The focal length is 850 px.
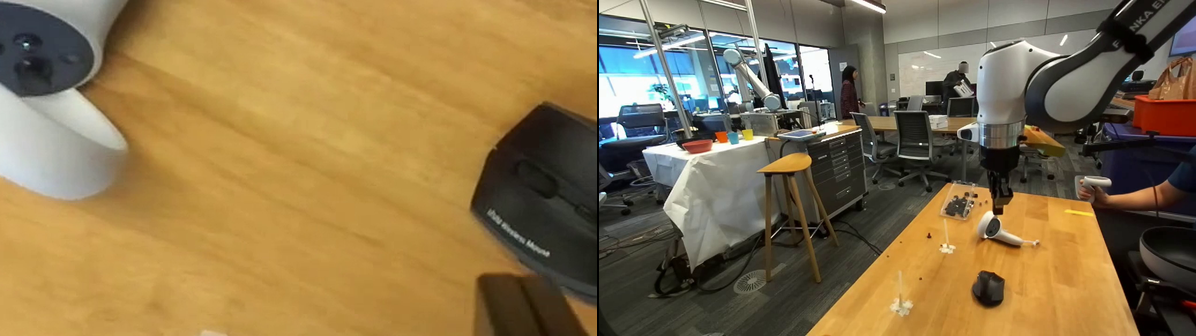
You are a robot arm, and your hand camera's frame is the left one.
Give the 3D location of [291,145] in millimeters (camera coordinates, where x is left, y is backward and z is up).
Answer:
(3, -365, 10)

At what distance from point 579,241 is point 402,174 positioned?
0.08 m

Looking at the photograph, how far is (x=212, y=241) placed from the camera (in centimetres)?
38.1

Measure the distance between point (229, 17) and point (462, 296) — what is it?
0.15 meters

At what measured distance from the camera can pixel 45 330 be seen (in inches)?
15.94

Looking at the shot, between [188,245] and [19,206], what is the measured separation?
3.17 inches

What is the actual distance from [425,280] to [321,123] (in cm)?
8.1

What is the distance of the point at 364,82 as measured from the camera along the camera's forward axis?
1.163ft

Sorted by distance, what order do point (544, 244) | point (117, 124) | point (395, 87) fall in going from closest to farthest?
point (544, 244)
point (395, 87)
point (117, 124)

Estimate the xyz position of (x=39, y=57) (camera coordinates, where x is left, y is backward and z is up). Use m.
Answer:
(0.102, -0.350, 0.044)

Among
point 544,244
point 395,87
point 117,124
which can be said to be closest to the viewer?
point 544,244

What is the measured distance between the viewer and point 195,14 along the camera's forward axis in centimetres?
36.3

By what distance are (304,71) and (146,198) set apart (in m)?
0.09

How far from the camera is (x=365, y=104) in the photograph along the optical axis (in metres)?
0.36

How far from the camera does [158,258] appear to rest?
1.270ft

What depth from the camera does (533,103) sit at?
1.123ft

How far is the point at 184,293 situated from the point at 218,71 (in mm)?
102

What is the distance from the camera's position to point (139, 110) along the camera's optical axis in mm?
376

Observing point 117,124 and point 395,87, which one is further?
point 117,124

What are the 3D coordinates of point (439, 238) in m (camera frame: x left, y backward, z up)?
(-0.061, -0.360, -0.030)

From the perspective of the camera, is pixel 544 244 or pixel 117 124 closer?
pixel 544 244

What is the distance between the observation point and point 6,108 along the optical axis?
0.970 feet
